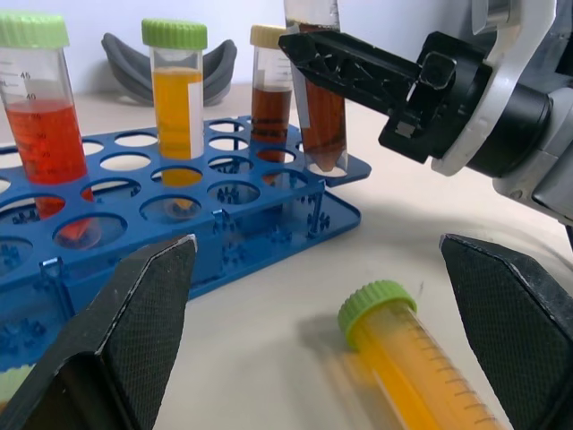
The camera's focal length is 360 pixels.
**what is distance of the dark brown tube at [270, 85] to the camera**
Around 249 mm

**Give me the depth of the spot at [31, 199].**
Around 180 mm

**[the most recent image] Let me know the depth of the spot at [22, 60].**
Around 154 mm

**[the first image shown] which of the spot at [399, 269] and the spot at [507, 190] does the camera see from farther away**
The spot at [399, 269]

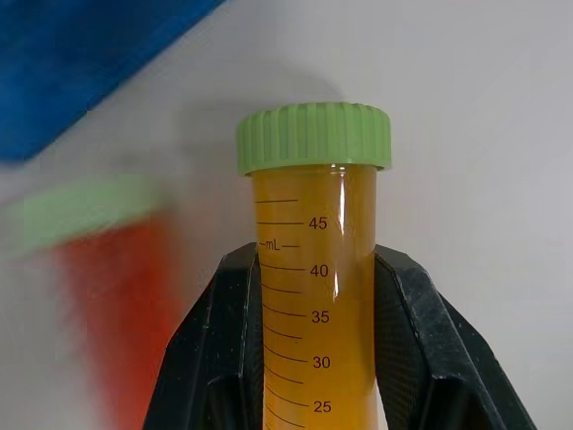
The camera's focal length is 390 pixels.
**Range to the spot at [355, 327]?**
Around 81 mm

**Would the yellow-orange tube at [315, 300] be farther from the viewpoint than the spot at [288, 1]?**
No

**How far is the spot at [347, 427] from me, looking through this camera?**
Around 83 mm

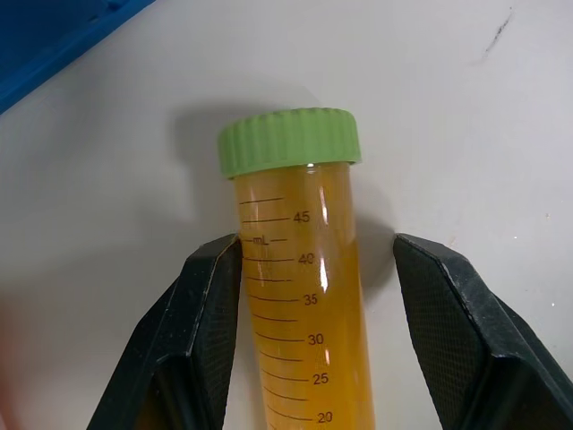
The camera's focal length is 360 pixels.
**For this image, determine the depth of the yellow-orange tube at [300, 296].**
Around 88 mm

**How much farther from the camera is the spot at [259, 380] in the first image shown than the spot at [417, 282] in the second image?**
74 mm

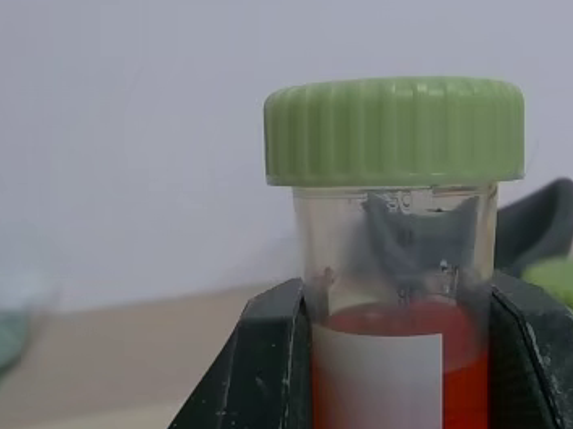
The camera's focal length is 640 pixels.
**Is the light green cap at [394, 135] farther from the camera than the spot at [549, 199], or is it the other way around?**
The spot at [549, 199]

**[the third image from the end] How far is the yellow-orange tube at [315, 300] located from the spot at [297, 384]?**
Around 19 mm

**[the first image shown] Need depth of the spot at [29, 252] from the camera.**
Around 144 mm

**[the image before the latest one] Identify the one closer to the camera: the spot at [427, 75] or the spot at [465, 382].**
The spot at [465, 382]

